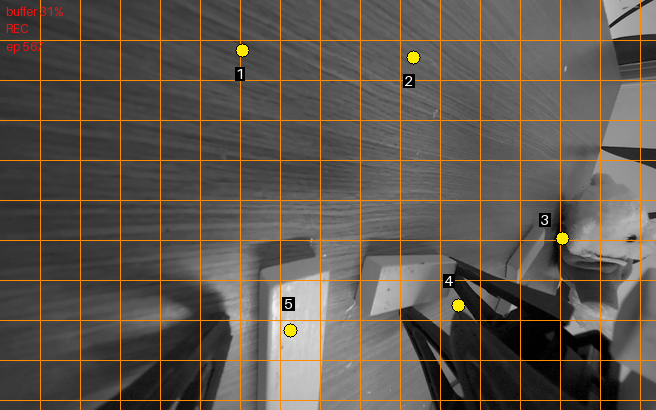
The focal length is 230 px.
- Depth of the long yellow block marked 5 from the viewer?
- 10.0 cm.
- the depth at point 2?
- 13.0 cm.
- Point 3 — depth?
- 41.9 cm.
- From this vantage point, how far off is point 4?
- 23.7 cm.
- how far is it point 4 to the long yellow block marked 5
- 20.9 cm.
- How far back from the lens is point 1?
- 8.2 cm.
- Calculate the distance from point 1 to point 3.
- 57.8 cm.
